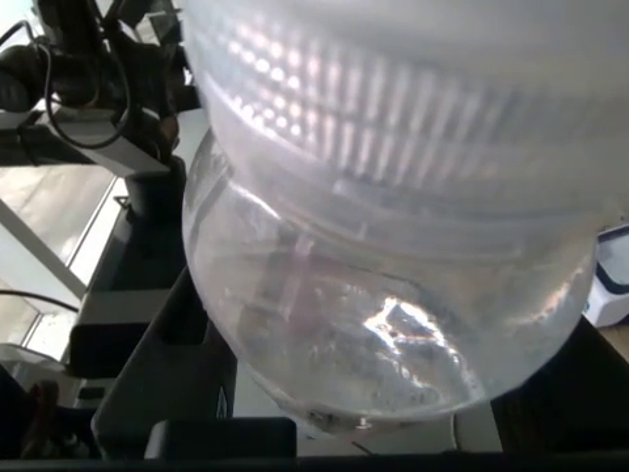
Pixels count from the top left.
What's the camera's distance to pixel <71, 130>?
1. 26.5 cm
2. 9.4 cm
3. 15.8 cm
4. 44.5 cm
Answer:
4. 44.5 cm
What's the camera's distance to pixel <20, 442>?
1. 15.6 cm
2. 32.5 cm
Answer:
2. 32.5 cm
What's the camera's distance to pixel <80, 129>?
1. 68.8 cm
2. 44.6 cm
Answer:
2. 44.6 cm
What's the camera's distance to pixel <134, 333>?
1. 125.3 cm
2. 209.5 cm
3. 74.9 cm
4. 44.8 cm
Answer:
4. 44.8 cm
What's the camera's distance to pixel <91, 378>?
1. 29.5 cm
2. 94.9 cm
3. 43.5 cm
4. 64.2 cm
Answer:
3. 43.5 cm
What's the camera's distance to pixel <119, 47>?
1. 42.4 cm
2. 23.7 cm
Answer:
1. 42.4 cm
